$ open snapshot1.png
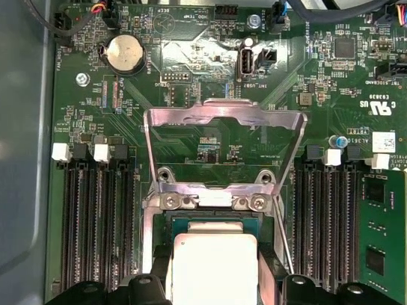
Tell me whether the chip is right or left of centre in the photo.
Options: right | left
right
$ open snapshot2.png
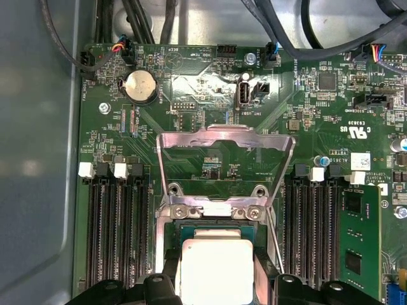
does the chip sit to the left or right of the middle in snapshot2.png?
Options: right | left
right
